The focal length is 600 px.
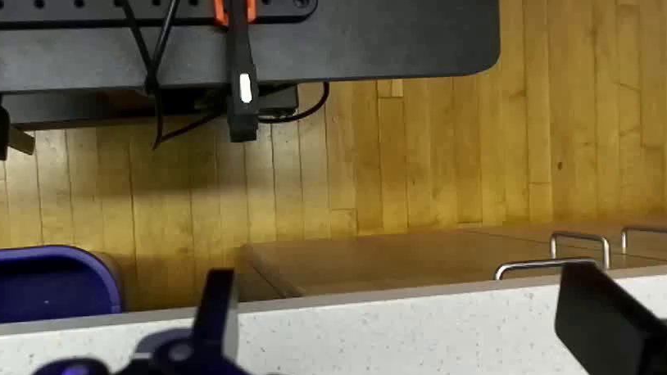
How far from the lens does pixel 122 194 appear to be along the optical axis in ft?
3.887

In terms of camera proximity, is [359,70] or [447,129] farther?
[447,129]

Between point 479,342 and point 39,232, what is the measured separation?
0.986 meters

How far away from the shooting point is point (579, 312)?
154 millimetres

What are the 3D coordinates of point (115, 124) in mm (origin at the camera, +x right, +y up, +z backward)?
(-432, 126, -1173)

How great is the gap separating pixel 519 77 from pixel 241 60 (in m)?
1.127

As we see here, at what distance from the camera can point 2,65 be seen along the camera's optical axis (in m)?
0.401

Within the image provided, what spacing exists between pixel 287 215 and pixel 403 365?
0.879 metres

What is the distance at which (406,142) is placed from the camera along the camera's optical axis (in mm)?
1354

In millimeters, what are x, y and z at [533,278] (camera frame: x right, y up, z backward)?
(150, -69, -463)

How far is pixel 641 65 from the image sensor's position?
150.8cm

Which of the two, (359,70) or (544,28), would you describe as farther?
(544,28)

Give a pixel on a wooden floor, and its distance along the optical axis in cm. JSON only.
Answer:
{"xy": [411, 146], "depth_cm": 135.7}

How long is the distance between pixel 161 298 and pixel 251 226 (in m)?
0.238

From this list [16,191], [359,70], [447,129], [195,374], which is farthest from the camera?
[447,129]

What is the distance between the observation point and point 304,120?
1.286 m

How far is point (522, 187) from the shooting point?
1.435 meters

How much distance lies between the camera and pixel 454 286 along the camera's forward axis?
1.453 ft
